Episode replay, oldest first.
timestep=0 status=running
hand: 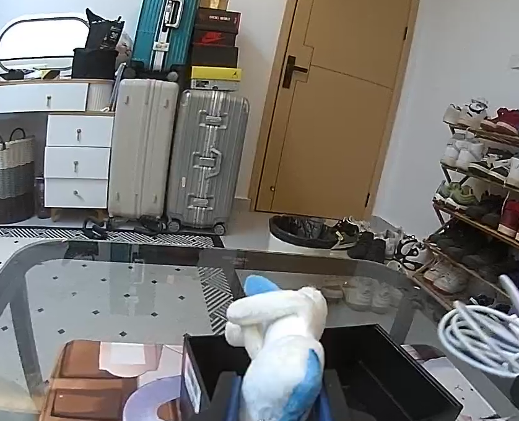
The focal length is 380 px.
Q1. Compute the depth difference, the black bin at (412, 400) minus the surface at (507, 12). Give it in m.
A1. -1.31

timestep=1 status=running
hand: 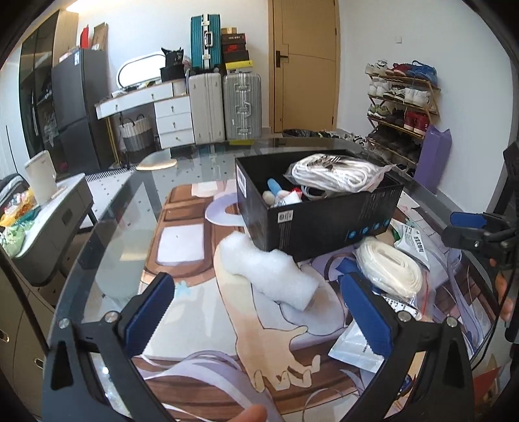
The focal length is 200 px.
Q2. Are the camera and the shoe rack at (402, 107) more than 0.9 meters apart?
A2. yes

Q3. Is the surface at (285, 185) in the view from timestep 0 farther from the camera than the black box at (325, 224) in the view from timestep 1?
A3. yes

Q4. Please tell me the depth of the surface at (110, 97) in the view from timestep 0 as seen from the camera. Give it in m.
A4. 1.73

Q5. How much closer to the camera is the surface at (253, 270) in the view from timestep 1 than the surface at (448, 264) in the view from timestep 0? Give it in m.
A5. 1.61

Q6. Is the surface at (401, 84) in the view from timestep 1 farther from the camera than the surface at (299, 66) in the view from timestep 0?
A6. no

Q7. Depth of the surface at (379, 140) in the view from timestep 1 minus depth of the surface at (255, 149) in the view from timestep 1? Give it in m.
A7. 0.93

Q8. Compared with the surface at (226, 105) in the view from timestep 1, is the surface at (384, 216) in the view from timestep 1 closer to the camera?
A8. yes

